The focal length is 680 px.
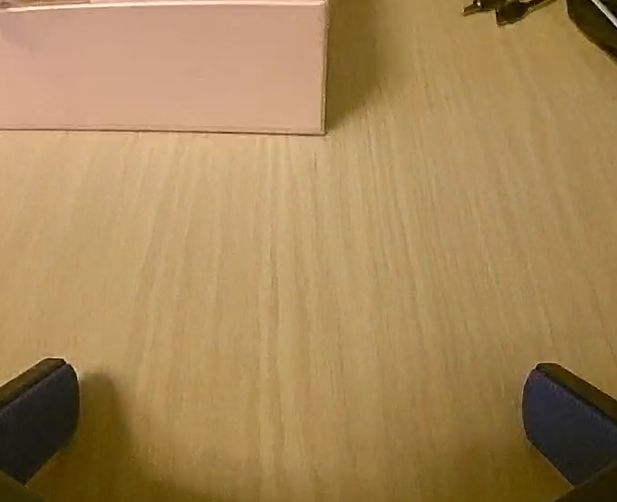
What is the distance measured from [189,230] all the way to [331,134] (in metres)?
0.07

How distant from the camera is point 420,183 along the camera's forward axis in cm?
23.5

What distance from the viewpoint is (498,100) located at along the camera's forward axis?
10.93 inches

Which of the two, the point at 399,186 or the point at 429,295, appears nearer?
the point at 429,295

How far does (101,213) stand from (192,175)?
0.115ft

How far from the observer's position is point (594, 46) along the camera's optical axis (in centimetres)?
32.6

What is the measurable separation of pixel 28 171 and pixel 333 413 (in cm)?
14.9

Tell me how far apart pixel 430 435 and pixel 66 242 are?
0.13m

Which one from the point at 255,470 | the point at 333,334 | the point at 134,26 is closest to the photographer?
the point at 255,470

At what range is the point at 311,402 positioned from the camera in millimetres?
168

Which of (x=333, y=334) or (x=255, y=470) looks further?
(x=333, y=334)

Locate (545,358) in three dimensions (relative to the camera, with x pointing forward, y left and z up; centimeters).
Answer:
(17.8, -6.5, -3.0)

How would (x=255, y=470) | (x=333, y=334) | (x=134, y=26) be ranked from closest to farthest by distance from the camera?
(x=255, y=470), (x=333, y=334), (x=134, y=26)

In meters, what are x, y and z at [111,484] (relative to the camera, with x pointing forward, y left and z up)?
(0.149, 0.046, -0.055)

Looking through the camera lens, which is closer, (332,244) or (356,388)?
(356,388)

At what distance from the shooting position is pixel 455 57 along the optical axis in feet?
1.01

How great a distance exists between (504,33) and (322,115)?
142 mm

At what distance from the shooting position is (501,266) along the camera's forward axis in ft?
0.67

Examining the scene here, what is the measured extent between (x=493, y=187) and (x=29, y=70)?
6.97 inches

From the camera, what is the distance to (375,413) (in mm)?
166

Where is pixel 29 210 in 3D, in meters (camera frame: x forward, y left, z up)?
(0.221, 0.096, 0.013)

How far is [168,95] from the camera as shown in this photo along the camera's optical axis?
0.799 ft

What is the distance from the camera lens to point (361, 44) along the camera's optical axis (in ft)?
1.03
